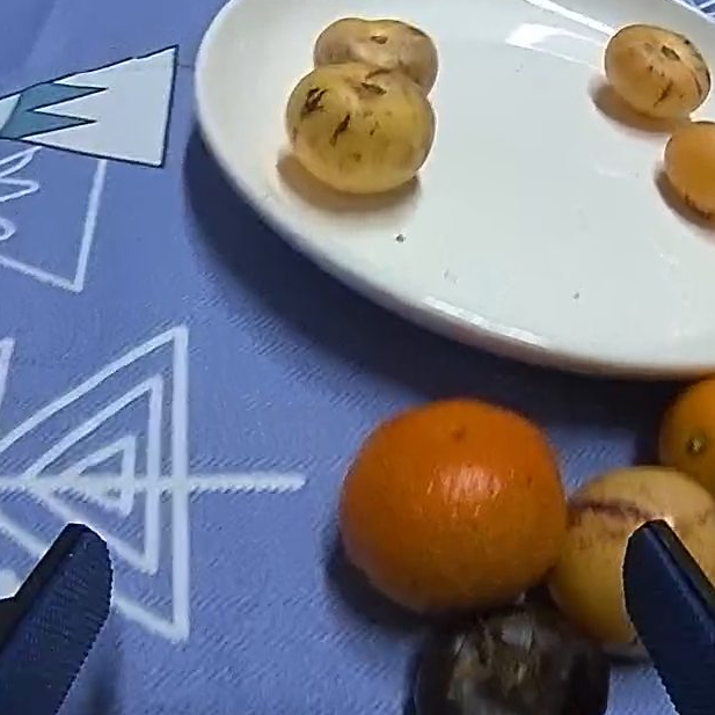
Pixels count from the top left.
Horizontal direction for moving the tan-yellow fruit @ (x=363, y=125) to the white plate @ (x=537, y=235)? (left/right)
right
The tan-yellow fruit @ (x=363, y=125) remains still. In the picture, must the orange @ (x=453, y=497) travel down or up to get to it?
up
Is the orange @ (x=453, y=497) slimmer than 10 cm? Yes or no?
Yes
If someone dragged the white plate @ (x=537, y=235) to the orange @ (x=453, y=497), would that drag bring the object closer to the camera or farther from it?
closer
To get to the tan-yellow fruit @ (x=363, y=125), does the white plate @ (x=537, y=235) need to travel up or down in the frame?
up
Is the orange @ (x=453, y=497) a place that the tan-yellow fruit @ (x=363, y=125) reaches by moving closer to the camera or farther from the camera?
closer
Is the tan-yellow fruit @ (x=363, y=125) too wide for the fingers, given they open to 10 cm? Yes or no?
No
